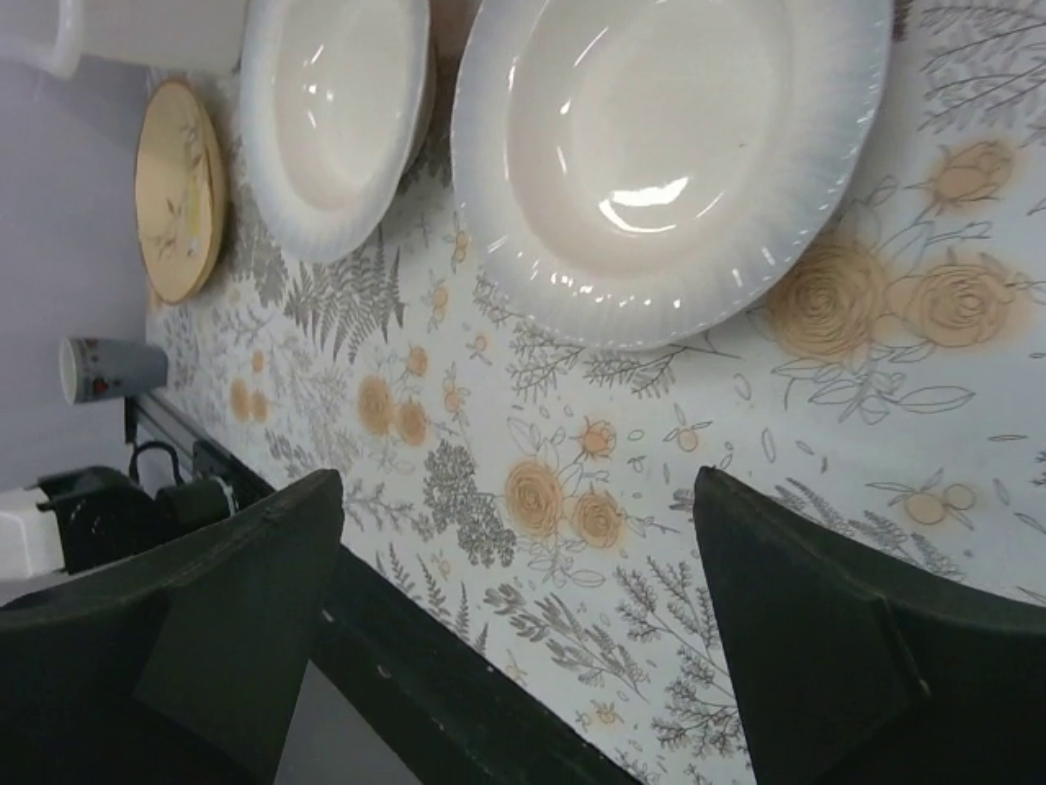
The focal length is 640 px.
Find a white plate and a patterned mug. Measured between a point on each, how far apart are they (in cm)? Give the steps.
White plate: at (656, 151), depth ≈ 25.7 cm
Patterned mug: at (100, 368), depth ≈ 64.2 cm
Difference across the image ≈ 48.5 cm
Depth difference = 64.2 - 25.7 = 38.5 cm
Total distance = √(difference across the image² + depth difference²) = √(48.5² + 38.5²) = 61.9 cm
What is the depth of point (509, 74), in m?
0.280
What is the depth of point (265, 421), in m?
0.541
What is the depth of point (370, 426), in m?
0.434
